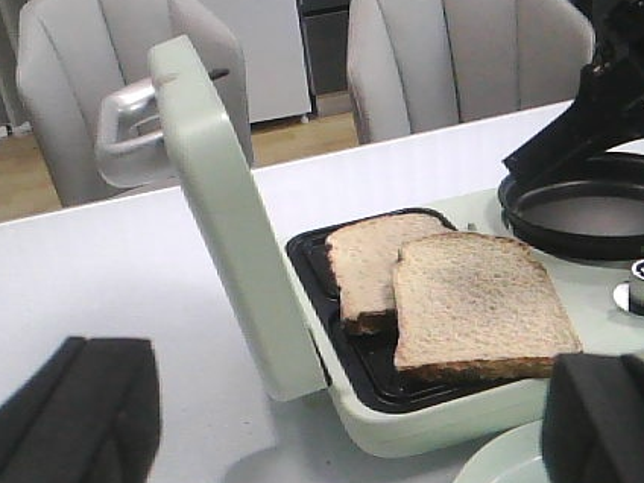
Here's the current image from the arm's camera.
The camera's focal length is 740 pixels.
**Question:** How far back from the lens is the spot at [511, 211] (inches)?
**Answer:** 22.5 inches

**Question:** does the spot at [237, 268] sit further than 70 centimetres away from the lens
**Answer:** nope

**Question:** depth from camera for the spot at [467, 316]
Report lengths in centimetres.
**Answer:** 45.4 centimetres

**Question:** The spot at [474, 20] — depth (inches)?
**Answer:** 56.2 inches

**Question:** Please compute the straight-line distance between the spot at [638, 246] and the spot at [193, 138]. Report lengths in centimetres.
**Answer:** 34.2 centimetres

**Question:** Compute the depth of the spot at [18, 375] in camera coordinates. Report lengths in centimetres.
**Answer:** 60.7 centimetres

